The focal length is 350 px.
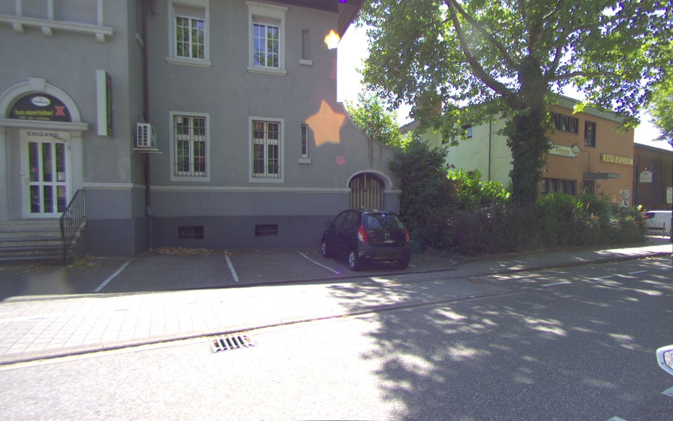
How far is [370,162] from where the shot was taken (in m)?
13.3

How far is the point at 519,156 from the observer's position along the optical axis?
42.0 ft

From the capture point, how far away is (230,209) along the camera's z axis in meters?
11.9

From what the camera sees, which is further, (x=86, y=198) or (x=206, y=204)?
(x=206, y=204)

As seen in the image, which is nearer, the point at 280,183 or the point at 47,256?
the point at 47,256

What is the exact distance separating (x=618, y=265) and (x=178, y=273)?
11832 mm

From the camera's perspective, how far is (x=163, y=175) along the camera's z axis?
11.2m

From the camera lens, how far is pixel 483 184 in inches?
665

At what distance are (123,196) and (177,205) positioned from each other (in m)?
1.94

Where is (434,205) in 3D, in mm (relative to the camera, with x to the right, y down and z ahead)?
(3569, -282, 12874)

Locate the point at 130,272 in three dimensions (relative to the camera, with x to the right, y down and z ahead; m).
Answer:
(-4.60, 1.26, 7.61)

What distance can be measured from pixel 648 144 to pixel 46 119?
4659 cm

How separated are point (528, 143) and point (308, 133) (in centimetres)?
797

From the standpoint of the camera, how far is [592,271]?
8.83 m

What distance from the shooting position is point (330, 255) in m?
11.0

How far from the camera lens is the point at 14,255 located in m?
8.14

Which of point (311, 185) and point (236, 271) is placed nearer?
point (236, 271)

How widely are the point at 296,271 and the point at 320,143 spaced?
5894 millimetres

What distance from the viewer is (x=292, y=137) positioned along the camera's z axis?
12.4 meters

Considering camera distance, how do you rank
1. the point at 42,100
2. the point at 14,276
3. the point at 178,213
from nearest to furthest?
1. the point at 14,276
2. the point at 42,100
3. the point at 178,213

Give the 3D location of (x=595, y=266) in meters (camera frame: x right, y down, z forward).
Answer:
(7.32, 1.46, 9.86)

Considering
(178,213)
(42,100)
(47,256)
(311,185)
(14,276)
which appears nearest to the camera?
(14,276)

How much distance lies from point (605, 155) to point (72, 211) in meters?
27.6
